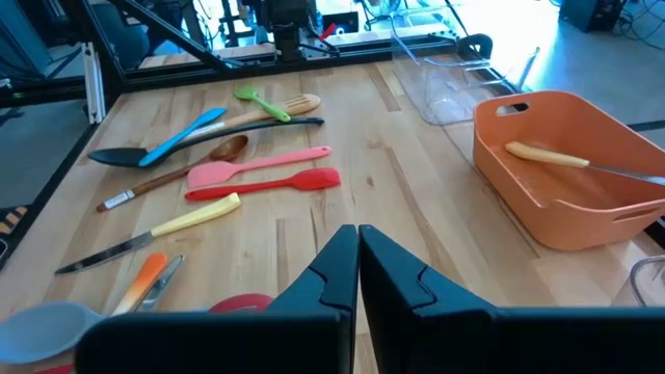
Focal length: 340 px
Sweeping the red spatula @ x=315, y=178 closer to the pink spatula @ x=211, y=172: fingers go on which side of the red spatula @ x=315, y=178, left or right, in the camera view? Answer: Right.
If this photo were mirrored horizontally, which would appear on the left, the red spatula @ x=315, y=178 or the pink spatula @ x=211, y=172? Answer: The red spatula.
